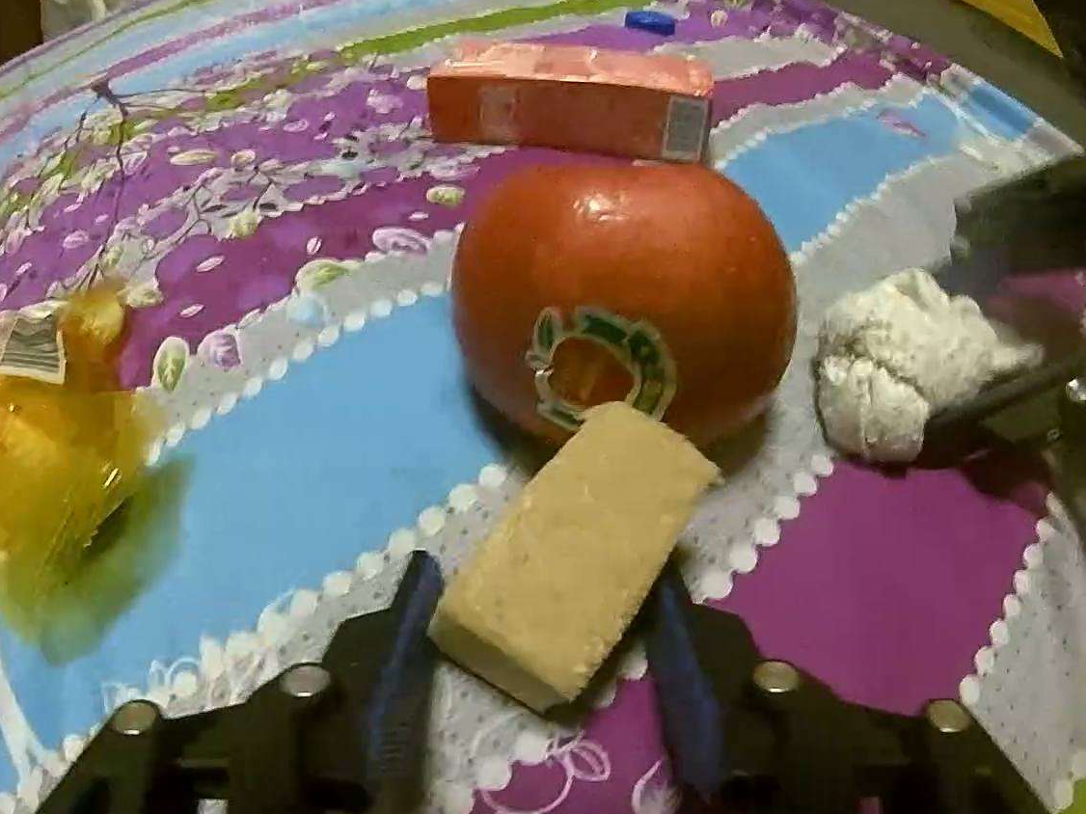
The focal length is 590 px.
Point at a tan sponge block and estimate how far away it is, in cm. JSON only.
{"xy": [577, 549], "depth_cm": 9.1}
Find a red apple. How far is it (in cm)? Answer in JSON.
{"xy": [624, 290], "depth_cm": 11.1}
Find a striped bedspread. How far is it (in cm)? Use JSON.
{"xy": [308, 405], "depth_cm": 14.6}
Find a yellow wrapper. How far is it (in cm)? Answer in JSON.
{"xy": [47, 423], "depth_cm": 10.4}
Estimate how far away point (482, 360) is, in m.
0.129
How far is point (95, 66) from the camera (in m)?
0.383
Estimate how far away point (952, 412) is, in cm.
13.0
